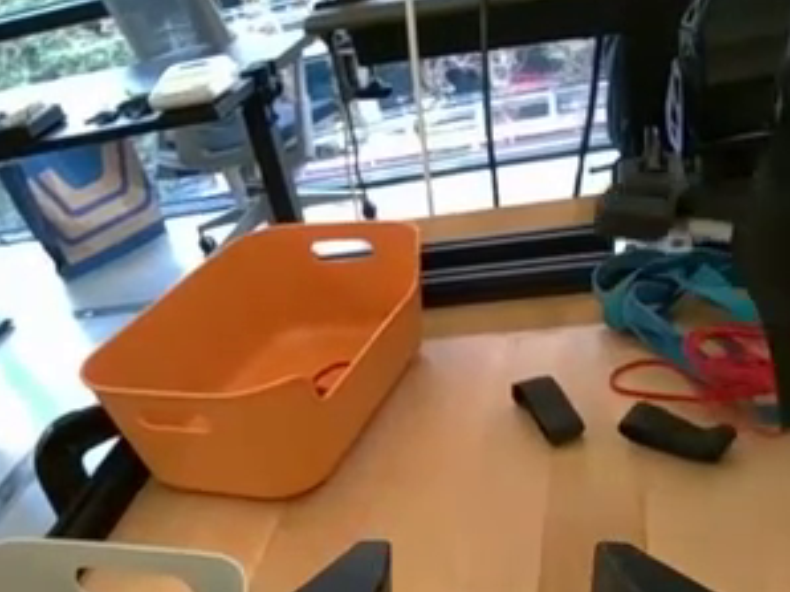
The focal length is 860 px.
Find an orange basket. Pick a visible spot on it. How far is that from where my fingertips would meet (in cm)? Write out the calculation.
Where the fingertips would meet: pixel (501, 575), depth ≈ 11.0 cm
Orange basket: pixel (316, 280), depth ≈ 59.4 cm
Forward = object depth - fingertip depth = 59.4 - 11.0 = 48.4 cm
Right of the fingertips ≈ -8.2 cm
Down from the fingertips ≈ -11.9 cm
Distance = sqrt(forward^2 + right^2 + down^2) = sqrt(48.4^2 + (-8.2)^2 + (-11.9)^2) = 50.5 cm
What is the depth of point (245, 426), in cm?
43.1
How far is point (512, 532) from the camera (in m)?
0.40
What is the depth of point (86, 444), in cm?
50.9
